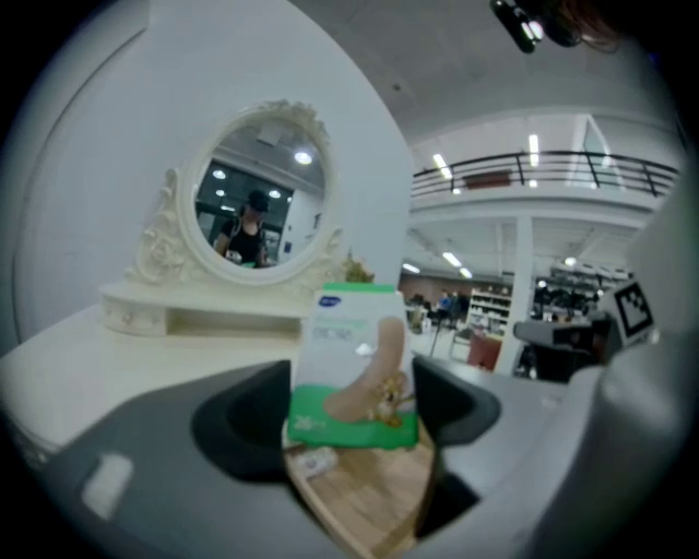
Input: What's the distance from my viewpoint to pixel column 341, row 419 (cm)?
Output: It's 8.6 cm away.
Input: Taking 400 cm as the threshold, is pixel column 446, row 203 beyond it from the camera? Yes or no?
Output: no
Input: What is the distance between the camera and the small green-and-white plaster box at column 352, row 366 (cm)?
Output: Its depth is about 10.1 cm.
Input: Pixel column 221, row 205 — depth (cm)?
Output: 39.9 cm, roughly.
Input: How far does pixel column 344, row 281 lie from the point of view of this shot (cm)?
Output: Approximately 69.6 cm.
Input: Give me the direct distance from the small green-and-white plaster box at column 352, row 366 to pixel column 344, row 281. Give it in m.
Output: Approximately 0.597 m.
